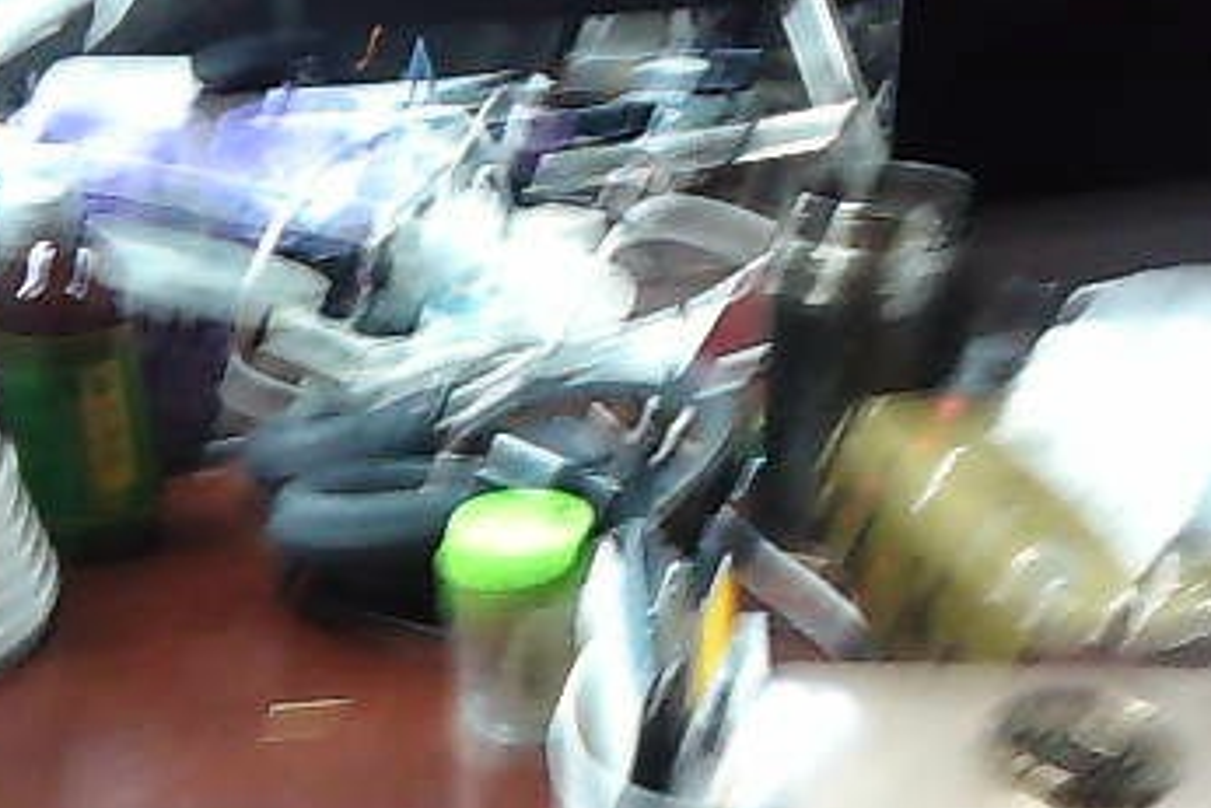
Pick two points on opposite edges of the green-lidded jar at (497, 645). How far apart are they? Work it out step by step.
True size: about 8.9 cm
Endpoints: (482, 735), (524, 490)
Size in pixels = sqrt((524 - 482)^2 + (735 - 490)^2) = 249 px
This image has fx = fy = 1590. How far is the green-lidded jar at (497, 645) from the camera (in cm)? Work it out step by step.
Distance from the camera = focal length * true size / size in pixels = 1590 * 8.9 / 249 = 56.8 cm
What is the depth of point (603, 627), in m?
0.42
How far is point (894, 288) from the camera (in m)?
0.63
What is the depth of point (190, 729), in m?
0.59
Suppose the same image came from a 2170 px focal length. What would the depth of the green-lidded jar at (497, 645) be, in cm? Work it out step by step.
Distance from the camera = focal length * true size / size in pixels = 2170 * 8.9 / 249 = 77.6 cm
